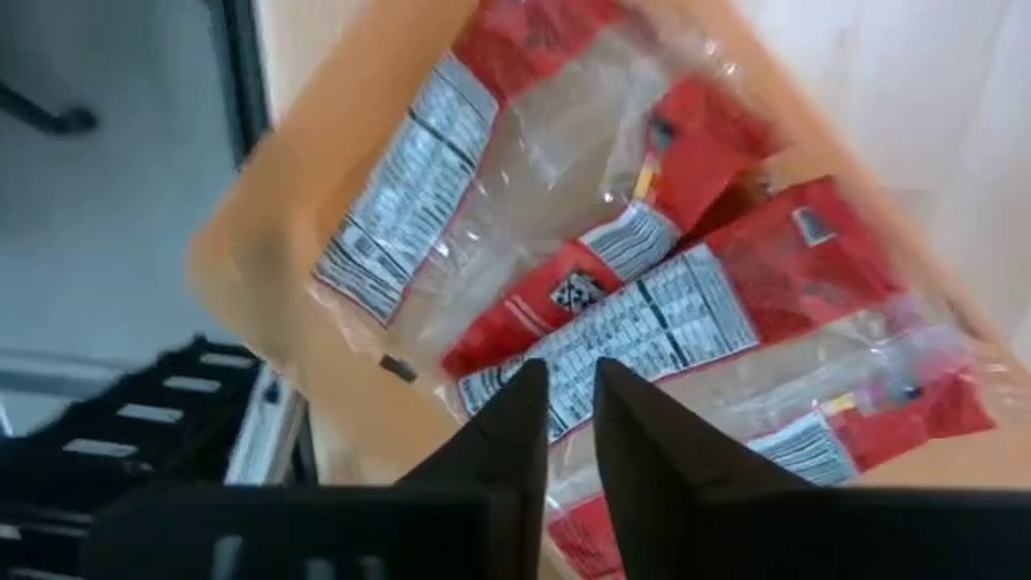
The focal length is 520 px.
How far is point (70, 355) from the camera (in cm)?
130.8
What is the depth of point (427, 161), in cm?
18.1
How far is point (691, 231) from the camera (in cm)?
18.3
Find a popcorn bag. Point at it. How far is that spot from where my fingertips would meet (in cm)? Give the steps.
Where the fingertips would meet: at (573, 384), depth: about 10.9 cm
Popcorn bag: at (553, 184), depth: about 17.1 cm
Ahead = object depth - fingertip depth = 17.1 - 10.9 = 6.2 cm
Right of the fingertips: about -0.1 cm
Down from the fingertips: about -5.5 cm
Straight-line distance = sqrt(ahead^2 + right^2 + down^2) = sqrt(6.2^2 + (-0.1)^2 + (-5.5)^2) = 8.3 cm
